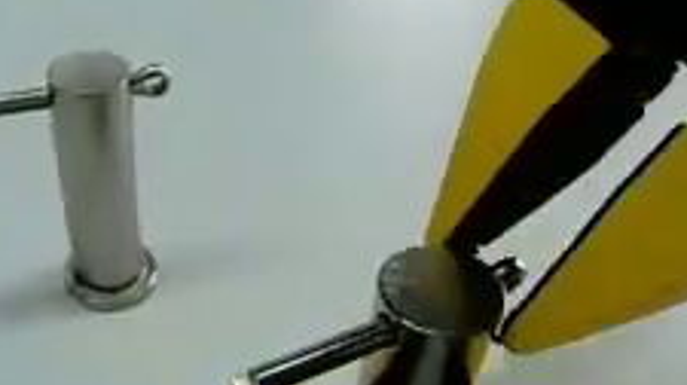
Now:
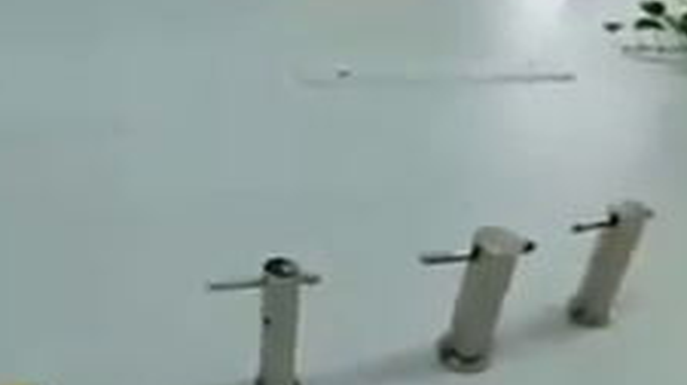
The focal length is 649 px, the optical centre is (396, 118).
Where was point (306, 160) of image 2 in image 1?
out of view
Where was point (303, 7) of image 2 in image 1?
out of view
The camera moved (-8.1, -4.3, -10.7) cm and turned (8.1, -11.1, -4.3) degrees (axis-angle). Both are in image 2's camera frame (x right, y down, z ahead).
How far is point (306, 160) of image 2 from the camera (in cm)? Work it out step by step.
In image 1: out of view, so can't triangulate
Depth by eye ≈ 41.9 cm
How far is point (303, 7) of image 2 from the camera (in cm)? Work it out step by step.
In image 1: out of view, so can't triangulate
Depth by eye ≈ 76.6 cm
